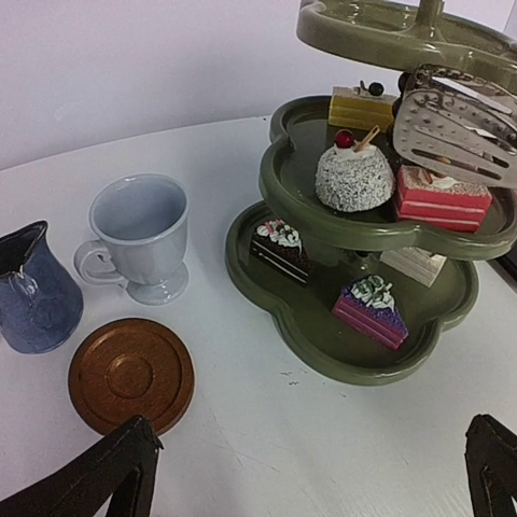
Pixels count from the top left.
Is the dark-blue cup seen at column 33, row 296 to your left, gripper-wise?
Yes

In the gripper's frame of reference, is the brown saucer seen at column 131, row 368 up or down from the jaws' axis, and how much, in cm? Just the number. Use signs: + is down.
11.6

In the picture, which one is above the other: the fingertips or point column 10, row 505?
The fingertips

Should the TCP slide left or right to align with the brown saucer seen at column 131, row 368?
left

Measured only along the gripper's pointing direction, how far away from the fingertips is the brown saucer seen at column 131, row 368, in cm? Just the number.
14.0

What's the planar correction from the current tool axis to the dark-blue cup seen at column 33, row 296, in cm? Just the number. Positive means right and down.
[-23.0, 4.8]

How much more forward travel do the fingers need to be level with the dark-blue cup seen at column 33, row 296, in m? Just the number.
0.138

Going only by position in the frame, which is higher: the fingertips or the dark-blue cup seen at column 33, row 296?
The dark-blue cup seen at column 33, row 296

